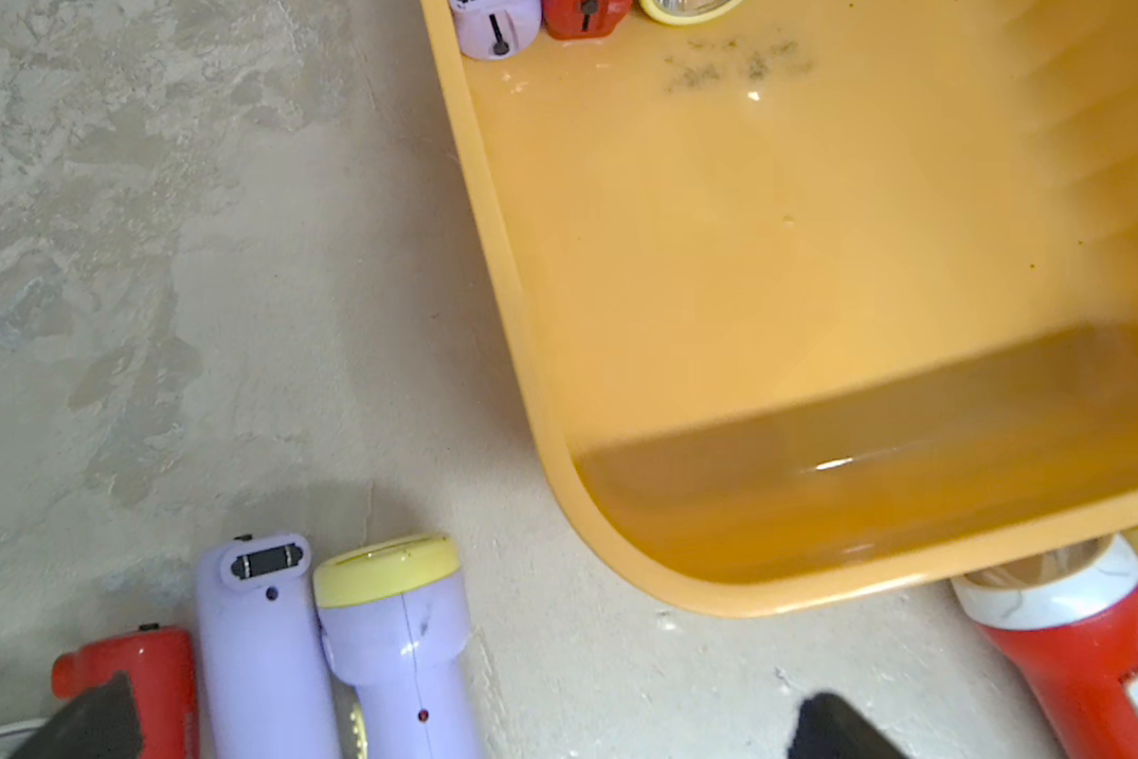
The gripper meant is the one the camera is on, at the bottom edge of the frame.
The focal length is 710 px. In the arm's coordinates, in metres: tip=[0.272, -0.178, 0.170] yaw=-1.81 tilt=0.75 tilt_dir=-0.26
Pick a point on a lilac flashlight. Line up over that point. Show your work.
Lilac flashlight: at (392, 593)
Going straight down, the gripper lands at: (466, 635)
Gap right in the image ≈ -0.021 m
Gap up in the image ≈ 0.011 m
Image right, in the arm's axes = (cos(yaw), sin(yaw)) = (cos(-1.81), sin(-1.81)) = (-0.237, -0.972)
Image up, in the arm's axes = (-sin(yaw), cos(yaw)) = (0.972, -0.237)
Move = gap right × image right + gap up × image up = -0.021 × (-0.237, -0.972) + 0.011 × (0.972, -0.237) = (0.016, 0.018) m
Goal = tip + move = (0.272, -0.178) + (0.016, 0.018) = (0.288, -0.160) m
Length of the move = √(0.016² + 0.018²) = 0.024 m
Lined up before moving (within 0.02 m)? 0.024 ≥ 0.02, so no
